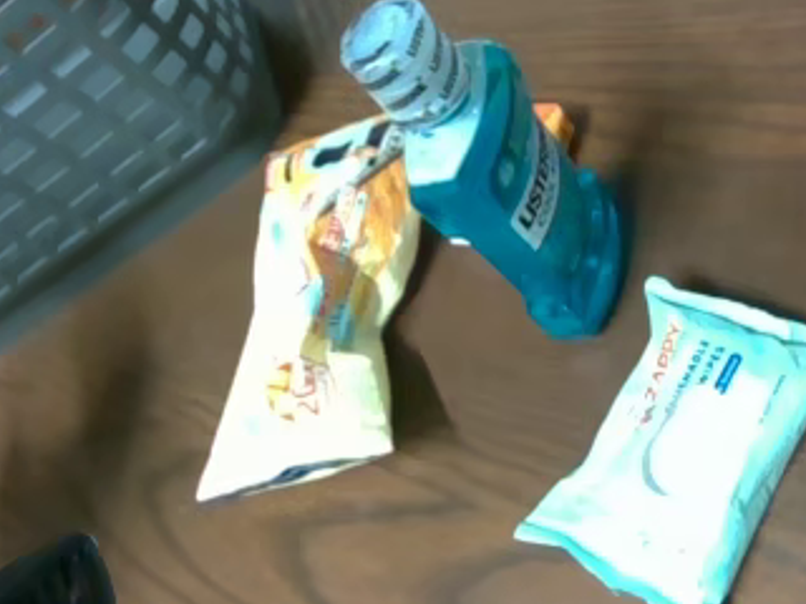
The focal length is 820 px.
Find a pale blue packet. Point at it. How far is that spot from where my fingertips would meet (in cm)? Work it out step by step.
Where the fingertips would meet: at (492, 581), depth ≈ 9.5 cm
Pale blue packet: at (656, 512), depth ≈ 29.5 cm
Forward = object depth - fingertip depth = 29.5 - 9.5 = 20.0 cm
Right of the fingertips ≈ 5.9 cm
Down from the fingertips ≈ 4.9 cm
Total distance = √(forward² + right² + down²) = √(20.0² + 5.9² + 4.9²) = 21.4 cm
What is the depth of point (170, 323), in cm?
51.4
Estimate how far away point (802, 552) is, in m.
0.292
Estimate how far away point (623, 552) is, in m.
0.296
